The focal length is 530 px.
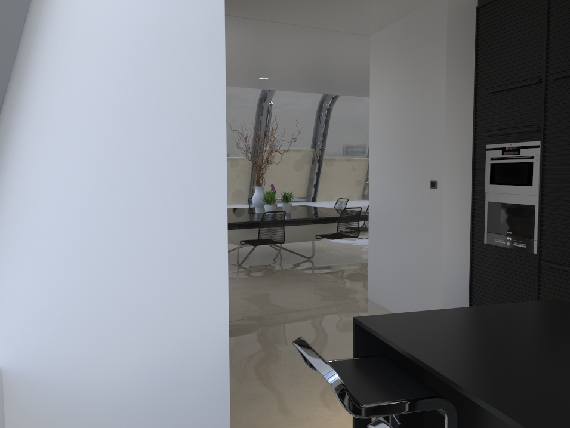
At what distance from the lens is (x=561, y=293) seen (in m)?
3.65

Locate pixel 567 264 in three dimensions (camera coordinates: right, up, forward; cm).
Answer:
(191, -34, 360)

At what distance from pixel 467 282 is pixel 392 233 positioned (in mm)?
1005

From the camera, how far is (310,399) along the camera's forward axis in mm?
3368

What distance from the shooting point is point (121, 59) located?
89.5 inches

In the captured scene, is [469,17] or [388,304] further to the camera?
[388,304]

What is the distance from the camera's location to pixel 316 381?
3.66m

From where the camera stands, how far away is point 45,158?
7.31ft

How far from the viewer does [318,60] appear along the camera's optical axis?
7.01 metres

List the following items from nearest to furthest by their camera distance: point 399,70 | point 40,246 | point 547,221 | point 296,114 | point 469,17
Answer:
point 40,246 < point 547,221 < point 469,17 < point 399,70 < point 296,114

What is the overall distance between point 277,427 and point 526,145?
2.66 metres

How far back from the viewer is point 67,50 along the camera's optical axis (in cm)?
222

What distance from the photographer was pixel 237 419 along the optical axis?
10.2ft

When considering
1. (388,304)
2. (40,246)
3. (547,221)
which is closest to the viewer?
(40,246)

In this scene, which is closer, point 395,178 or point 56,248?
point 56,248

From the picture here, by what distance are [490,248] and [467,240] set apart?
0.26 metres

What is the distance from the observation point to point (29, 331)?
2.26 m

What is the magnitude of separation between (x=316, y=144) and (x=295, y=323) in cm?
718

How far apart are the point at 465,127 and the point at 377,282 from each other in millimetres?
2017

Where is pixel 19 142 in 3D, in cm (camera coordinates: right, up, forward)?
(-111, 30, 220)

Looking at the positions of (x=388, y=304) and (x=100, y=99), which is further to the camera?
(x=388, y=304)

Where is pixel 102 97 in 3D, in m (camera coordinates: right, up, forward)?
(-0.78, 0.50, 2.27)

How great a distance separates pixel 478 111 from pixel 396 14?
1269 millimetres
